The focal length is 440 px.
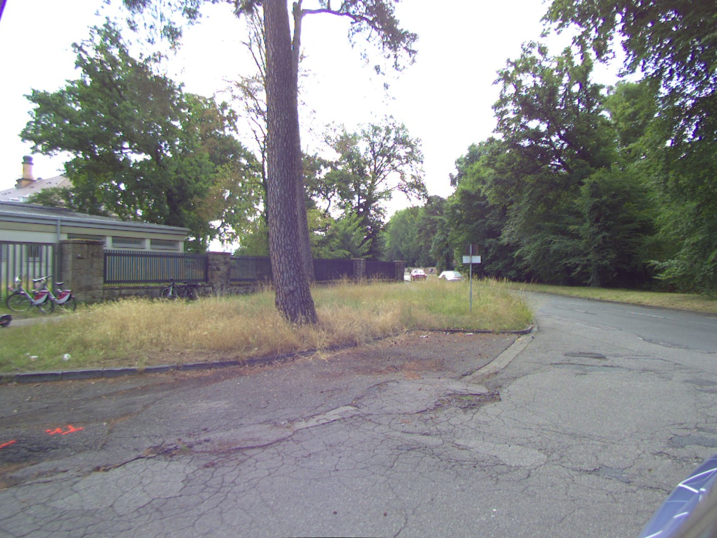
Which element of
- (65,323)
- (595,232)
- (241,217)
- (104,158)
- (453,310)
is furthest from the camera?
(595,232)

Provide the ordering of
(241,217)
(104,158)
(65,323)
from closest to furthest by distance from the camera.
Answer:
(65,323) → (241,217) → (104,158)

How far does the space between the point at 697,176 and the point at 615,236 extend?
10649mm

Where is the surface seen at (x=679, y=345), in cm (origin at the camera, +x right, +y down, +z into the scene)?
(651, 151, 946)

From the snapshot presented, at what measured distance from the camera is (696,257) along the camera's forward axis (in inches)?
858

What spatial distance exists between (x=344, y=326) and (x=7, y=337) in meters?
6.56

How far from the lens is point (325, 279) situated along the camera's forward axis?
89.6 ft

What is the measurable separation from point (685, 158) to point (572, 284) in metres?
15.3

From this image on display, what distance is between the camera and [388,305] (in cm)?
1404

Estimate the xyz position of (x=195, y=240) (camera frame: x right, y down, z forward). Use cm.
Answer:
(-2177, -364, 5825)

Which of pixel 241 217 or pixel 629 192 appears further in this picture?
pixel 629 192

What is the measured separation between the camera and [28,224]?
70.3ft

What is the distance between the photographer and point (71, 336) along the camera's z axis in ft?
24.5

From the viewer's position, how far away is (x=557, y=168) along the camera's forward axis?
40125mm

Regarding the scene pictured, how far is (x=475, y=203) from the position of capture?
167 ft

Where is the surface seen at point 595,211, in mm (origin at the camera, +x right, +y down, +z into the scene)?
(15871, -3695, 30793)

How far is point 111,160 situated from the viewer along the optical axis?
2872 centimetres

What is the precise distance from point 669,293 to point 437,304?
1690 cm

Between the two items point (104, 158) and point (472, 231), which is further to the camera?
point (472, 231)

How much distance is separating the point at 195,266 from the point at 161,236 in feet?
31.1

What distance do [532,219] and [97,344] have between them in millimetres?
40374

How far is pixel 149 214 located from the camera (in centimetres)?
3281
